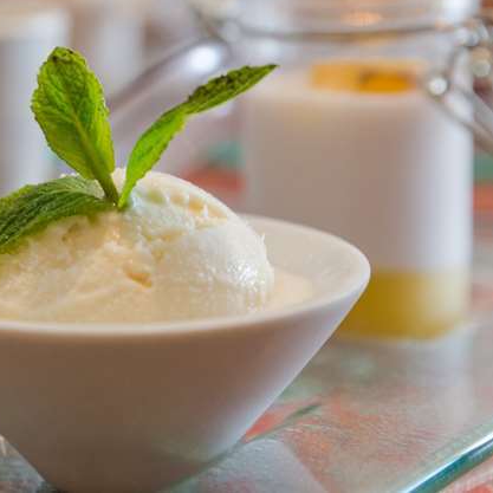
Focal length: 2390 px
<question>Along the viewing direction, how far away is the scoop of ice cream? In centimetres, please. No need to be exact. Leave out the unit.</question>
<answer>48</answer>
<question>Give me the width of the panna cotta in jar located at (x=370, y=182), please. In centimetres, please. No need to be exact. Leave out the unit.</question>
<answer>6</answer>
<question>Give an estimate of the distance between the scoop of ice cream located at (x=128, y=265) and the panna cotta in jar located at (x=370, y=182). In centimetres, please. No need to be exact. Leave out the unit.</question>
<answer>12</answer>
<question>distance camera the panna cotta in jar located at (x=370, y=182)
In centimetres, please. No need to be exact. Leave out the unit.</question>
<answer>59</answer>
